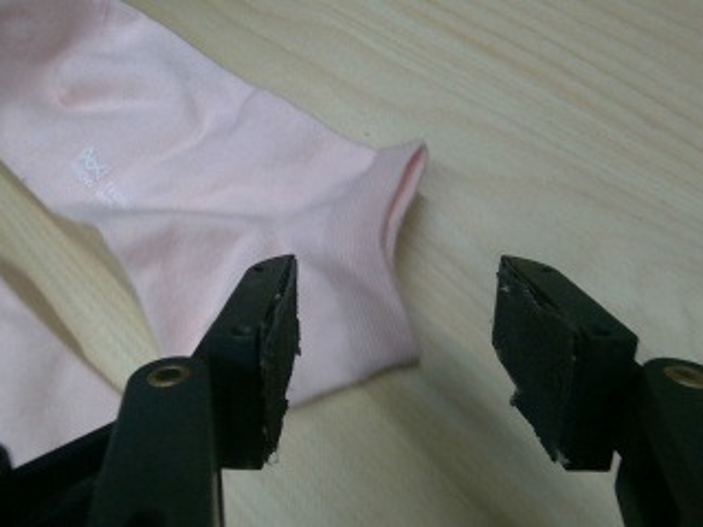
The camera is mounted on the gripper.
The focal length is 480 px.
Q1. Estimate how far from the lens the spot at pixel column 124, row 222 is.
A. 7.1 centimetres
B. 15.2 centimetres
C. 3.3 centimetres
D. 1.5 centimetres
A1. B

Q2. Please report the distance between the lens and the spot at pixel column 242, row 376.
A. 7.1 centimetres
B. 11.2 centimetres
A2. A

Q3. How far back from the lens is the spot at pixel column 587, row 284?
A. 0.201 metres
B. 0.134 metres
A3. B

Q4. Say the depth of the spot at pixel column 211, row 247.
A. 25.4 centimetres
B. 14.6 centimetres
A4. B

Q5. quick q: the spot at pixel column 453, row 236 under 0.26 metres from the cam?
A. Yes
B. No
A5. A

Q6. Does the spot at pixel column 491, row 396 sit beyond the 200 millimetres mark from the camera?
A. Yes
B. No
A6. B

